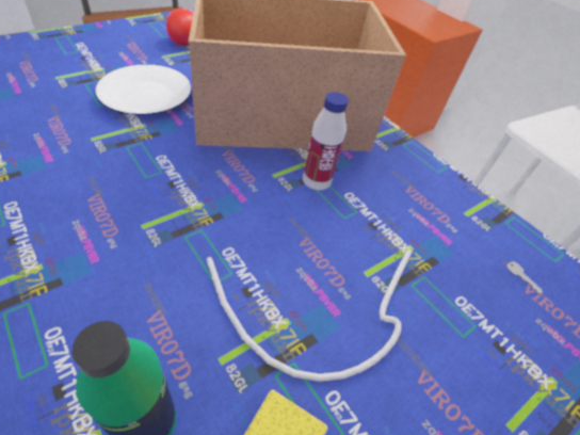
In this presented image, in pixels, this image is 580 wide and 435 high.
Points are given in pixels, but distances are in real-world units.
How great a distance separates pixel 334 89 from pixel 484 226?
0.304 m

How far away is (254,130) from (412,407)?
1.448 feet

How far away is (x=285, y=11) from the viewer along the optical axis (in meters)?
0.666

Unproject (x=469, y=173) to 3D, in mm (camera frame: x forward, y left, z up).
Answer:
(1940, -894, 221)

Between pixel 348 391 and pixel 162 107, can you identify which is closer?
pixel 348 391

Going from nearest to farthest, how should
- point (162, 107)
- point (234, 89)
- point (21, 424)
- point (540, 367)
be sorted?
point (21, 424), point (540, 367), point (234, 89), point (162, 107)

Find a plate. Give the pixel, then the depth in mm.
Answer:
[143,89], 706 mm

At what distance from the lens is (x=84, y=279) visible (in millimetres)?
434

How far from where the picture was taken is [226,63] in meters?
0.526

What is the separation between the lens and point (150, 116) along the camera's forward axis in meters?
0.659

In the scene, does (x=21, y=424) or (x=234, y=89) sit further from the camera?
(x=234, y=89)

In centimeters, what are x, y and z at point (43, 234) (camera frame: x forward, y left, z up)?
(46.9, 31.4, -2.1)

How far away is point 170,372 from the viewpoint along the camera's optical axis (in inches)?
14.91

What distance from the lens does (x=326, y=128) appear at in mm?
510

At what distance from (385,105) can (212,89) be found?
267mm

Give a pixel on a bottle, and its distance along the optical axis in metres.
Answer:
[124, 388], 0.232 metres

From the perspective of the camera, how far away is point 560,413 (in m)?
0.407

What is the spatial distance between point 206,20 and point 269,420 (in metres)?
0.632

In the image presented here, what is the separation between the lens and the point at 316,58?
1.752 ft
